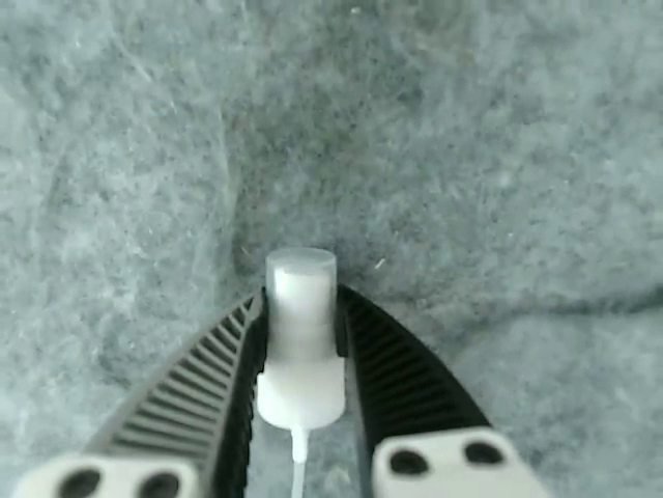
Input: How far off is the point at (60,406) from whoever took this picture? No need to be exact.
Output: It's about 0.14 metres away.
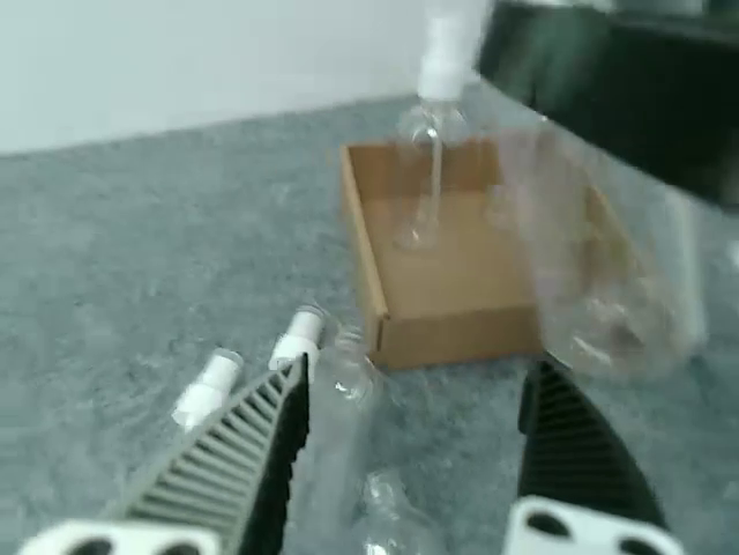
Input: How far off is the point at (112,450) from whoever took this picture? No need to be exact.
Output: It's about 0.26 metres away.
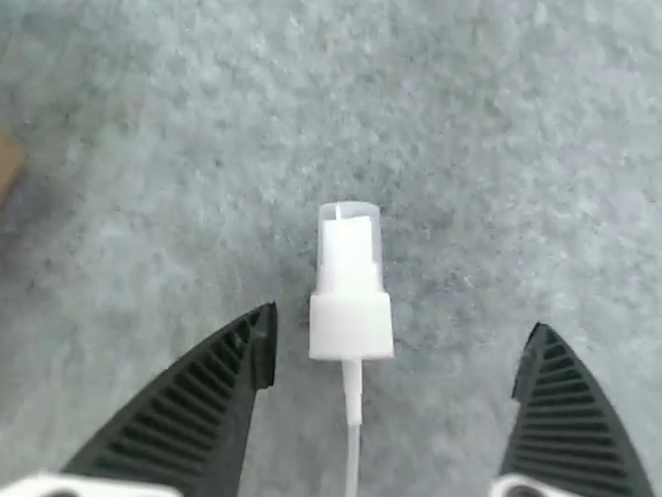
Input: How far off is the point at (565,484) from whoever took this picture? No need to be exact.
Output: It's about 0.08 metres away.
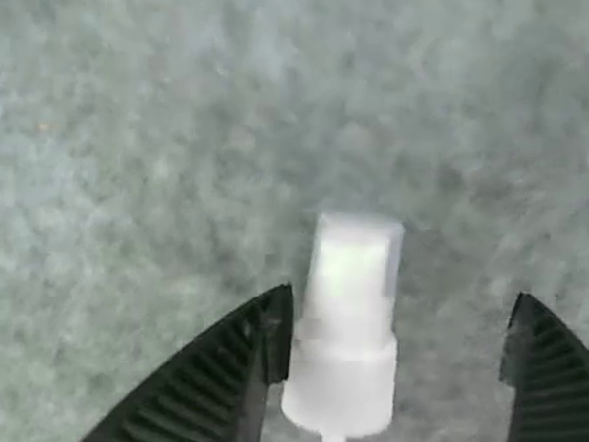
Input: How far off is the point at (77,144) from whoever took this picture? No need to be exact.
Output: It's about 0.13 metres away.
